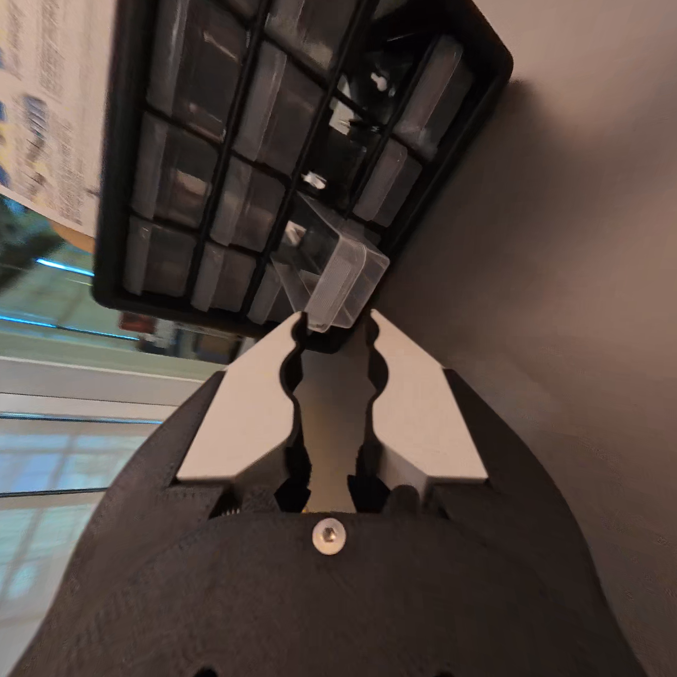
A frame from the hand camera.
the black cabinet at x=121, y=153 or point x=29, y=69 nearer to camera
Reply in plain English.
The black cabinet at x=121, y=153.
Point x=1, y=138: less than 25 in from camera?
yep
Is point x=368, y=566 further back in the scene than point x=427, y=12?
nope
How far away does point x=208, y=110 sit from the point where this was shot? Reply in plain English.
I'd estimate 6.5 in.
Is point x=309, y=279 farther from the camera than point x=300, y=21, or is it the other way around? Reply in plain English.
Point x=309, y=279 is farther.
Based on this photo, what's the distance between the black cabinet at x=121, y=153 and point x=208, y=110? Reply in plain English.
Somewhere around 2.1 in.
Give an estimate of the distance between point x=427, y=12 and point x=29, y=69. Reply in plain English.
That's roughly 17.2 in.
